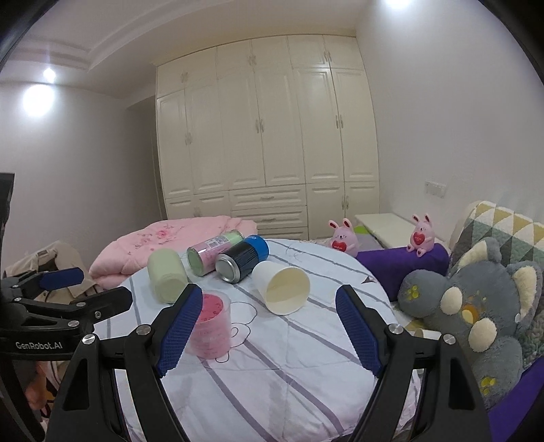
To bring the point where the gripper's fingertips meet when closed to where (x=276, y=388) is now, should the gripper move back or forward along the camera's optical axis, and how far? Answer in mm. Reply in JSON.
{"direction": "forward", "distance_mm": 41}

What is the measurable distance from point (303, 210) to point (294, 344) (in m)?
1.952

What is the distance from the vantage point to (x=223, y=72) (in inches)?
67.69

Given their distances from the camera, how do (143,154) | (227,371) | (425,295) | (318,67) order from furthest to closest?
(143,154), (318,67), (425,295), (227,371)

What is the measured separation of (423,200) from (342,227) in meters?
0.958

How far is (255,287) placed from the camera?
0.372 m

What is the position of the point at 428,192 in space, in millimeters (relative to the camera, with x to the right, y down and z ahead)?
(1073, -272, 1094)

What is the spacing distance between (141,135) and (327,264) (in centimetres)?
370.4

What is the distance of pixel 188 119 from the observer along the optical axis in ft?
6.299

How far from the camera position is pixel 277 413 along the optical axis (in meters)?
0.140

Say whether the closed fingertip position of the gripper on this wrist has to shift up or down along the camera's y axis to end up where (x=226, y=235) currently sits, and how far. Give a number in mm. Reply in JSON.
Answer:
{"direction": "up", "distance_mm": 31}

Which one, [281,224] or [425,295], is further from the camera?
[281,224]

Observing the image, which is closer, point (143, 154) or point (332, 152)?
point (332, 152)

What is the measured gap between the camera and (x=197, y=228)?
141.8cm

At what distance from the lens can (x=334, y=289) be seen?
33.3 centimetres

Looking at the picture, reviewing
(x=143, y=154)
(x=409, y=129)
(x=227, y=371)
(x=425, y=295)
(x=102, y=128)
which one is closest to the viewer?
(x=227, y=371)

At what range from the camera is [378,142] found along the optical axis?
178.3 centimetres

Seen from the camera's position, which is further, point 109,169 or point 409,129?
point 109,169

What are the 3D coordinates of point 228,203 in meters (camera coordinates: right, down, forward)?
(-0.418, -0.307, 2.169)

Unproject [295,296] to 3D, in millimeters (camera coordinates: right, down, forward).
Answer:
(40, 95, 299)

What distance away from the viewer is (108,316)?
10.2 centimetres

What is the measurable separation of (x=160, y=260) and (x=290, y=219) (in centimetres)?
186.1

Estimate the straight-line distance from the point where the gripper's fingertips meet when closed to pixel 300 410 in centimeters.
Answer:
13.3

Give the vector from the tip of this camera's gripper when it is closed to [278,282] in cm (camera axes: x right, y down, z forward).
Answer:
(1.3, 3.2, 15.4)

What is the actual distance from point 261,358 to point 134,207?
11.072 ft

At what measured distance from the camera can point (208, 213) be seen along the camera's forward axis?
2.220 metres

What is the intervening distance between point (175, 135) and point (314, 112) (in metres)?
1.509
